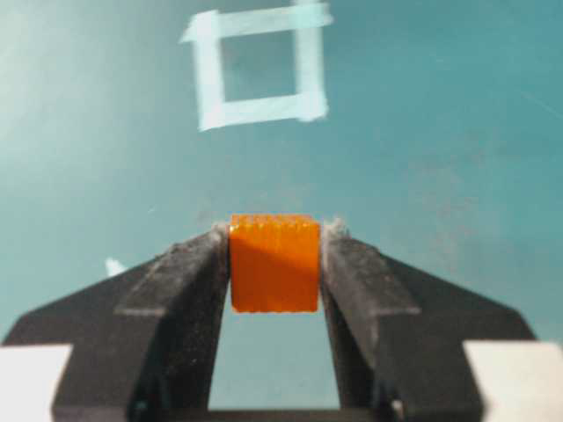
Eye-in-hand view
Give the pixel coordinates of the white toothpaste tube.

white toothpaste tube not visible

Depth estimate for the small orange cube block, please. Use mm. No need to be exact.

140

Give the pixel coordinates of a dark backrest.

not in this picture

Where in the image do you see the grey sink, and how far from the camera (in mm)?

no grey sink visible

